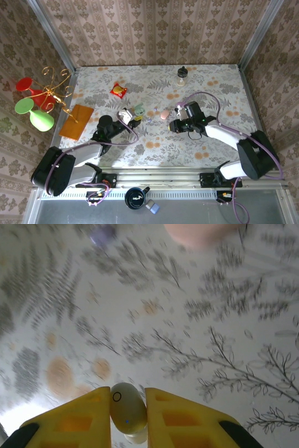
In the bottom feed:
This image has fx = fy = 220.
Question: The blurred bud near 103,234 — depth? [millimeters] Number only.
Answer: 182

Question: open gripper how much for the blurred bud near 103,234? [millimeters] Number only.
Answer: 22

